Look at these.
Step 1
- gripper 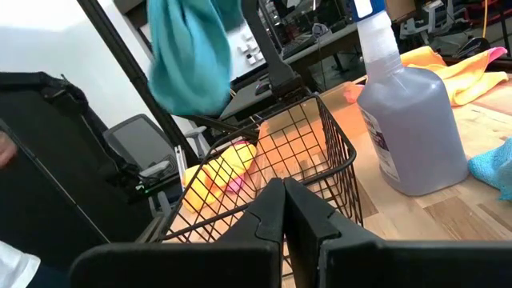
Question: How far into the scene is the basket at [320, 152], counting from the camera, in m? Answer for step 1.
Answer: 0.536

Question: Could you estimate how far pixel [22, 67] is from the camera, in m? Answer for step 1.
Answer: 2.137

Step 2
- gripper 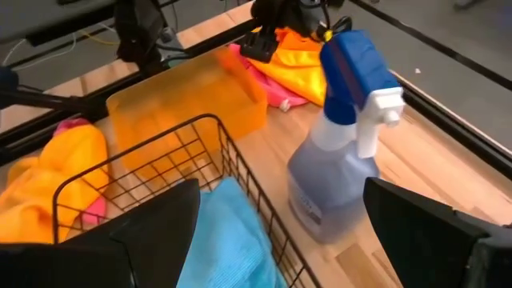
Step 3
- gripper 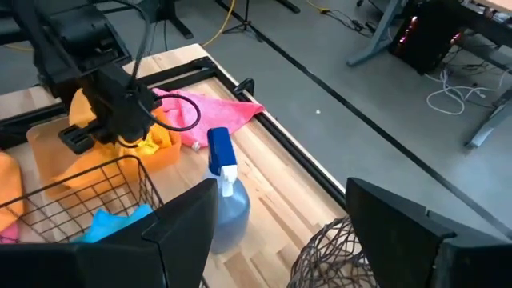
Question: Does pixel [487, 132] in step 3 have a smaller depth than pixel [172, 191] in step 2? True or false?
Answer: False.

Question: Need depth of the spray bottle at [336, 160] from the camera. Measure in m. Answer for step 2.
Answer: 0.257

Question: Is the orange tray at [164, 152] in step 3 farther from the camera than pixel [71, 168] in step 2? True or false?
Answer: True.

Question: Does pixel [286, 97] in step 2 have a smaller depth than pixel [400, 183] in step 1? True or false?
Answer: False.

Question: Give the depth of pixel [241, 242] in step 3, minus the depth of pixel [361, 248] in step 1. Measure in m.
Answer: 0.462

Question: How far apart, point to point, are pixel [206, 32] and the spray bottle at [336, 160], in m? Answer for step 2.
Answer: 0.560

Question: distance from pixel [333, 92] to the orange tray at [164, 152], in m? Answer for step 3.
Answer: 1.929

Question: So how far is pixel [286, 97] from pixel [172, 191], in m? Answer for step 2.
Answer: 0.425

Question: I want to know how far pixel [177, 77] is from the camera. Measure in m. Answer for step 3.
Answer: 0.776

